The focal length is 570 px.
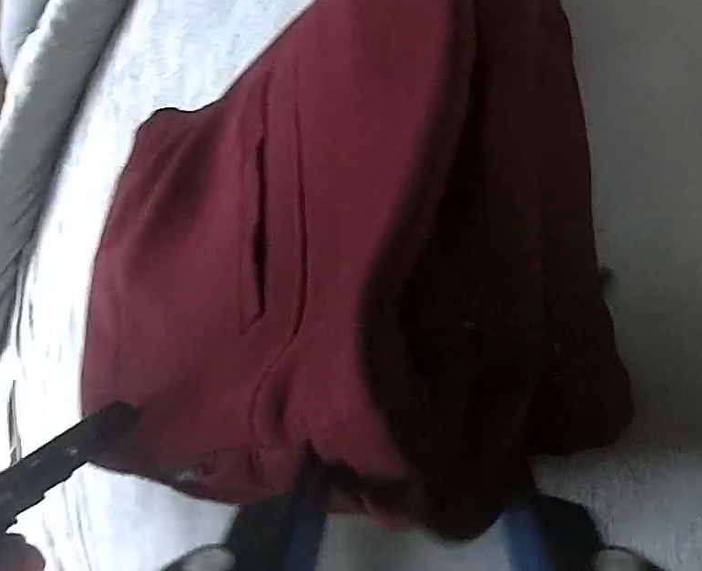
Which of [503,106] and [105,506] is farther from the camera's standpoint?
[105,506]

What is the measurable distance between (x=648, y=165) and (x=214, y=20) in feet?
1.368

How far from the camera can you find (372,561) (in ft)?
0.654

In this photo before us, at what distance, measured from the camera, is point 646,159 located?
0.140 m

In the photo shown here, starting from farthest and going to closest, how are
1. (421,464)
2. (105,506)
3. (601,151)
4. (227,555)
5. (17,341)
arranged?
1. (17,341)
2. (105,506)
3. (601,151)
4. (421,464)
5. (227,555)

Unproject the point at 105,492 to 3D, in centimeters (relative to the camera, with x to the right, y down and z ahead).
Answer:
(-20.9, 16.6, 41.8)

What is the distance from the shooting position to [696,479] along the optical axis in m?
0.115

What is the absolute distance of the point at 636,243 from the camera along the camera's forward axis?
139 millimetres

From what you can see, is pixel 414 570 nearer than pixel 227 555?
No

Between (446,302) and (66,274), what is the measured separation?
0.624m

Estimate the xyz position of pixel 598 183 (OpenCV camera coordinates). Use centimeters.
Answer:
(7.0, -3.1, 15.1)

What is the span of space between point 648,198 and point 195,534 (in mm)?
292

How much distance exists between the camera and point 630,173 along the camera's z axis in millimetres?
143

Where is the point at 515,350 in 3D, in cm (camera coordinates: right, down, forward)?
(3.7, 1.4, 12.3)

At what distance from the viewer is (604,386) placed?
132mm

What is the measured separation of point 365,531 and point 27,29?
1.213 meters

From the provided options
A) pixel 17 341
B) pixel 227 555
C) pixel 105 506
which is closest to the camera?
pixel 227 555

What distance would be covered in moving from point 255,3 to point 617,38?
313 mm

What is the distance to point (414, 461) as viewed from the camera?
111 mm

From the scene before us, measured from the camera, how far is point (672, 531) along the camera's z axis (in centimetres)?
11.7

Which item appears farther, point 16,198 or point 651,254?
point 16,198

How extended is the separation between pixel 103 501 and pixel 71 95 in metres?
0.640

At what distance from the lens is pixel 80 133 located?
0.737 metres
